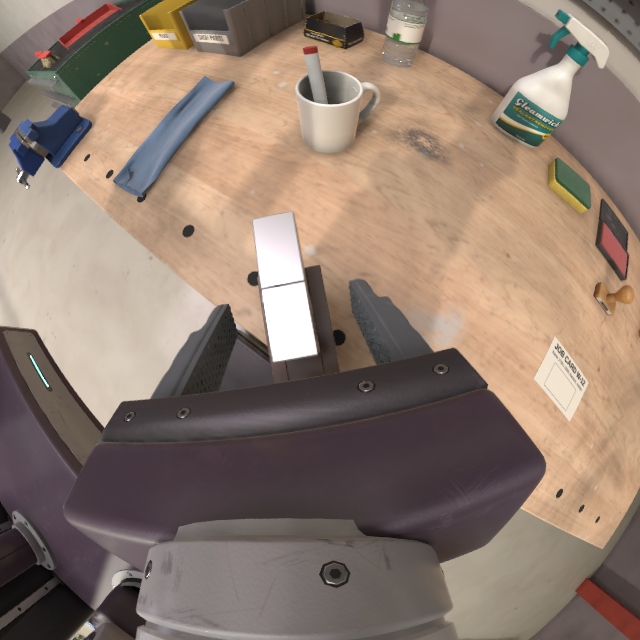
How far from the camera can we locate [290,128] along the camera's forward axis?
13.60 inches

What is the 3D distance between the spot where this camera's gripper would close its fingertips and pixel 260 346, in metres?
0.976

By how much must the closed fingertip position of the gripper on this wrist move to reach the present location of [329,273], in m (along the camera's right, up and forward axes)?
(0.030, 0.046, 0.139)

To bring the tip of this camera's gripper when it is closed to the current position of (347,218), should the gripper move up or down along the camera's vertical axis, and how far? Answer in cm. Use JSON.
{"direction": "up", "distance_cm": 11.8}

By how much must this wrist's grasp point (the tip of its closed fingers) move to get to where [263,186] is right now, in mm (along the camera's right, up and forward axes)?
(-56, 169, 151)

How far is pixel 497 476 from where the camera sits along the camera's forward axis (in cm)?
3.7

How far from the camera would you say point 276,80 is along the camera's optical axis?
0.358 meters

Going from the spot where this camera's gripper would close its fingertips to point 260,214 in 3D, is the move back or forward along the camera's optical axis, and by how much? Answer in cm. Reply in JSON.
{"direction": "forward", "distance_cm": 14.7}

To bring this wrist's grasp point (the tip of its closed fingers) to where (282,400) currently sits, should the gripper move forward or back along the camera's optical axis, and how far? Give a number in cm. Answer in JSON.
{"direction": "back", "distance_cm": 11.6}

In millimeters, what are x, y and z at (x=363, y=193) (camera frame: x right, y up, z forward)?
(56, 163, 333)

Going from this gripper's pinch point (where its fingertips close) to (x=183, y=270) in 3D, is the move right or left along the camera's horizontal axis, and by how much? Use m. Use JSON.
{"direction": "left", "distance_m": 0.156}

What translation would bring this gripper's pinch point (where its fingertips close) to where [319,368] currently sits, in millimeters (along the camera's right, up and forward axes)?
(19, -44, 20)

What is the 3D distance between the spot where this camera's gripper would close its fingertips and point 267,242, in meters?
0.048

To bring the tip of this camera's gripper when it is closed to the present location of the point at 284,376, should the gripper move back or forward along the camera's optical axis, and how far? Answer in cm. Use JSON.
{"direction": "forward", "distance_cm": 2.0}

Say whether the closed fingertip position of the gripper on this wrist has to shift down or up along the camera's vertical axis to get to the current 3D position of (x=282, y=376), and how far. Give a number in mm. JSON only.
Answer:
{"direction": "down", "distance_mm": 50}

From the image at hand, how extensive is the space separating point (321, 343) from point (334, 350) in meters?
0.011

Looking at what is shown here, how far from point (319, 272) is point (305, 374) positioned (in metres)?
0.078

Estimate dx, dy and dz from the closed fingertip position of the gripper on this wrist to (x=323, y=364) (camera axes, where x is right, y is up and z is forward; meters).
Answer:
(0.022, -0.041, 0.021)

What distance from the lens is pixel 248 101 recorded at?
1.160 ft
